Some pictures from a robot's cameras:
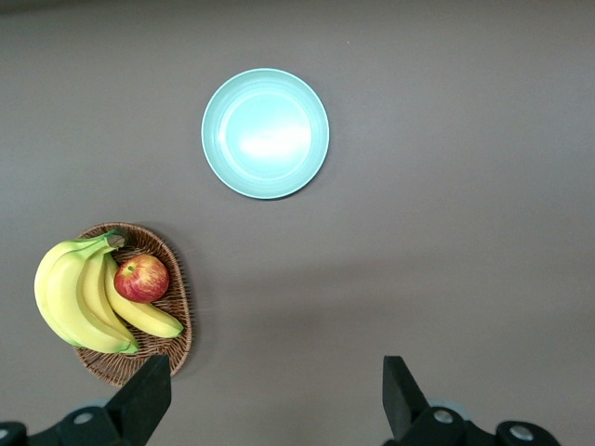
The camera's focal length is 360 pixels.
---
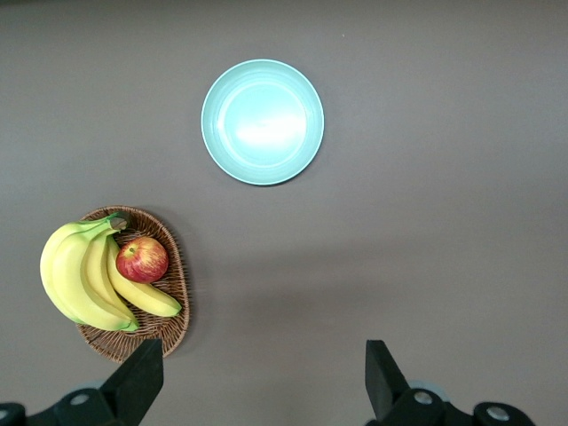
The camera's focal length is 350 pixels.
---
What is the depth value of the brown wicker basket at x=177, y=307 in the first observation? Around 59.3 cm.
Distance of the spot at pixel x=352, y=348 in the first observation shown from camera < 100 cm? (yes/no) Yes.
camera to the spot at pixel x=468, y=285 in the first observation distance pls Around 59.0 cm.
